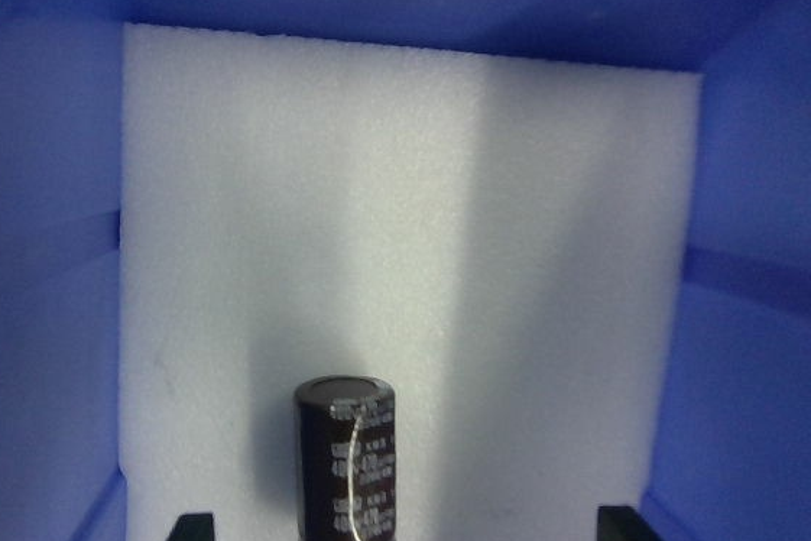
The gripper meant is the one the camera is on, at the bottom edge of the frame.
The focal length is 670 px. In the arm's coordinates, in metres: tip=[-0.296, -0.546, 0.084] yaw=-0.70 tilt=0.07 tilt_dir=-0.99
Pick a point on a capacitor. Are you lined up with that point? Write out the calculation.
Capacitor: at (346, 446)
Going straight down, the gripper lands at: (384, 463)
Error right in the image: about -0.011 m
Error up in the image: about 0.007 m
Image right, in the arm's axes = (cos(yaw), sin(yaw)) = (cos(-0.70), sin(-0.70)) = (0.765, -0.644)
Image up, in the arm's axes = (-sin(yaw), cos(yaw)) = (0.644, 0.765)
Move = error right * image right + error up * image up = -0.011 * (0.765, -0.644) + 0.007 * (0.644, 0.765) = (-0.004, 0.012) m
Goal = tip + move = (-0.296, -0.546) + (-0.004, 0.012) = (-0.300, -0.534) m
Length of the move = sqrt((-0.004)^2 + 0.012^2) = 0.013 m
Lined up (within 0.02 m)? 0.013 < 0.02, so yes
